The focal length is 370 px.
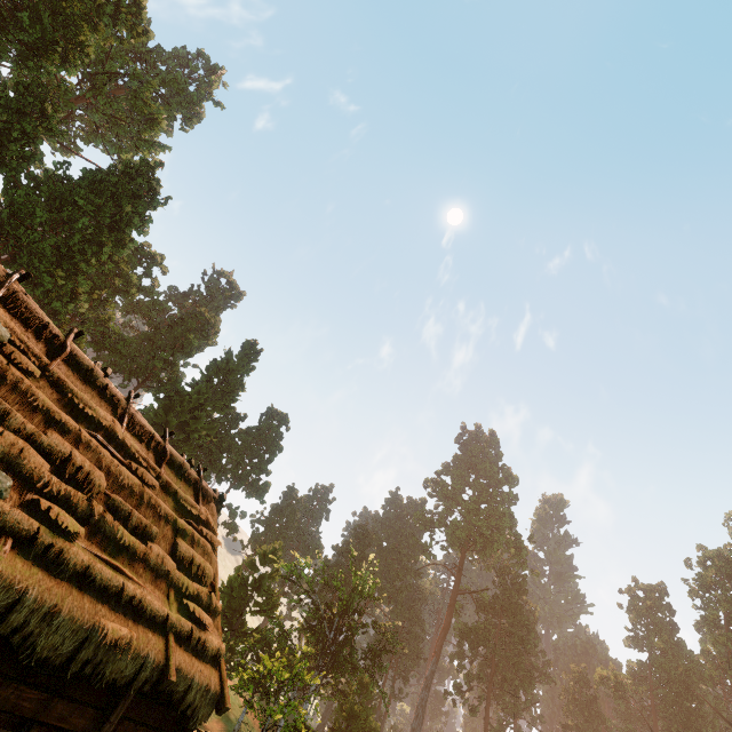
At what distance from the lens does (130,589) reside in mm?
7230

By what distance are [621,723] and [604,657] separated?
18.4m

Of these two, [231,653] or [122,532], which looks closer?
[122,532]

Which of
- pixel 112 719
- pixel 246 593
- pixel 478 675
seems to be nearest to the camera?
pixel 112 719

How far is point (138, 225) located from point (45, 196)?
627 cm

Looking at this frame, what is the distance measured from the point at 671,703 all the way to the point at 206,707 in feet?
219

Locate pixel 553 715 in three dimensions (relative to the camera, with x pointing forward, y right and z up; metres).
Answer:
(66.94, 34.20, -63.90)

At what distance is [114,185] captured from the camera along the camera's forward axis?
31828mm

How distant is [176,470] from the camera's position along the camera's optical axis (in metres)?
11.7

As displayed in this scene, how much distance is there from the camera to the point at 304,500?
229 feet

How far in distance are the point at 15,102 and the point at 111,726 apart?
120 feet

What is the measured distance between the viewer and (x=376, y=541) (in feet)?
210

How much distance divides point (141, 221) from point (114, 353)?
15165 millimetres

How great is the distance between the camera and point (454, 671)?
2832 inches

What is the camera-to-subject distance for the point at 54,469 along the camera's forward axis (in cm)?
718

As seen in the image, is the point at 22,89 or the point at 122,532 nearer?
the point at 122,532

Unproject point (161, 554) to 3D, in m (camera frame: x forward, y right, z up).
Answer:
(8.73, -4.87, -4.49)

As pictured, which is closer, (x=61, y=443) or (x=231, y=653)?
(x=61, y=443)

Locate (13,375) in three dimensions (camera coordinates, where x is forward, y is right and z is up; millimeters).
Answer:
(7074, -6820, -188)

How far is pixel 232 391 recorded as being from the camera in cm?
5012

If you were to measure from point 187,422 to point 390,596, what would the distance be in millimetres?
42892

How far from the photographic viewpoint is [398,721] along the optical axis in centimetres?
7256

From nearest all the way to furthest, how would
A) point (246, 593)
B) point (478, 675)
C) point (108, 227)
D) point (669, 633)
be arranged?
point (108, 227)
point (246, 593)
point (478, 675)
point (669, 633)
